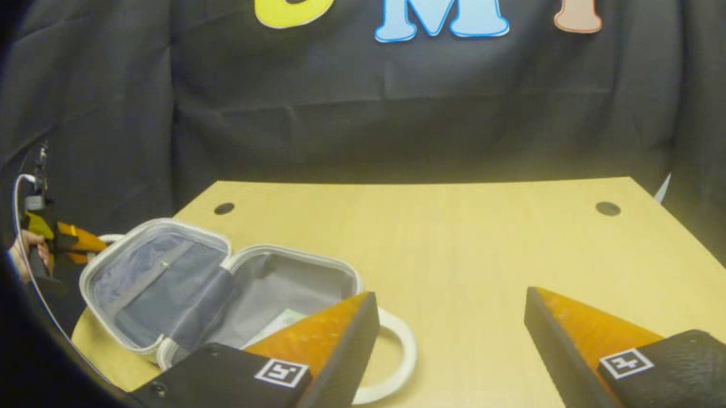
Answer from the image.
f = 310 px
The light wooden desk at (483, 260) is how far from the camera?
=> 43.7 cm
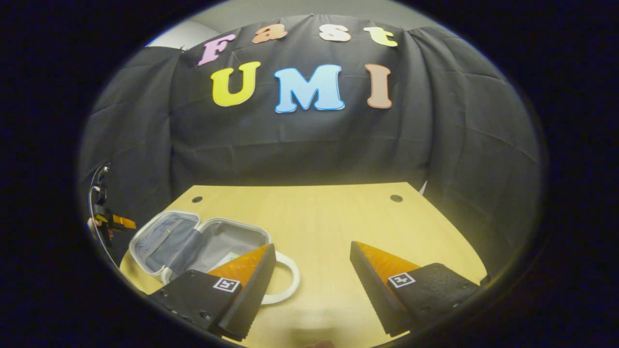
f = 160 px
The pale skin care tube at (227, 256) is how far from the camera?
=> 30.6 cm
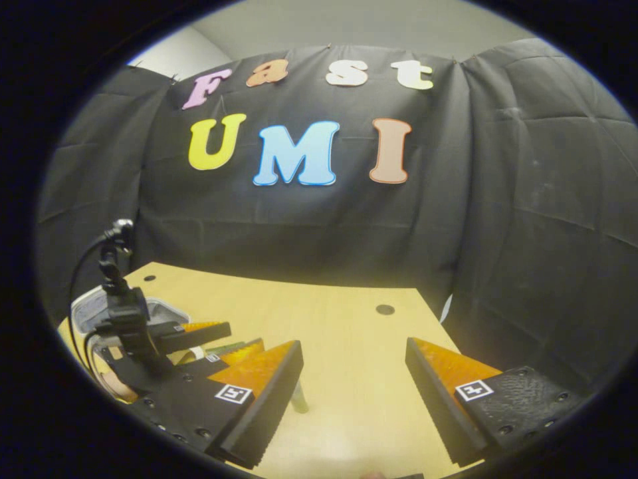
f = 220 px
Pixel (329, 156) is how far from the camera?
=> 73.9 cm
